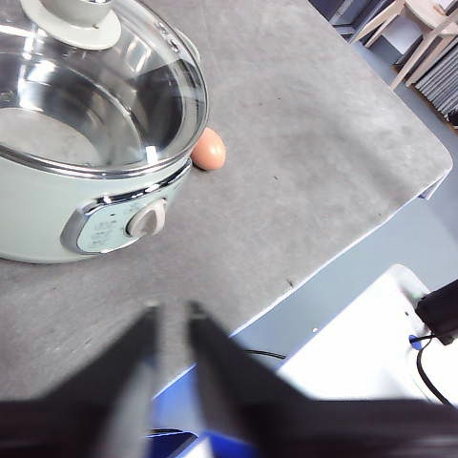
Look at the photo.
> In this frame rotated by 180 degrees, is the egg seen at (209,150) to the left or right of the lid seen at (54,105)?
left
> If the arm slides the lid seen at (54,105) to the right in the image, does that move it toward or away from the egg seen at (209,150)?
toward
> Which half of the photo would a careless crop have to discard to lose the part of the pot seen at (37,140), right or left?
left
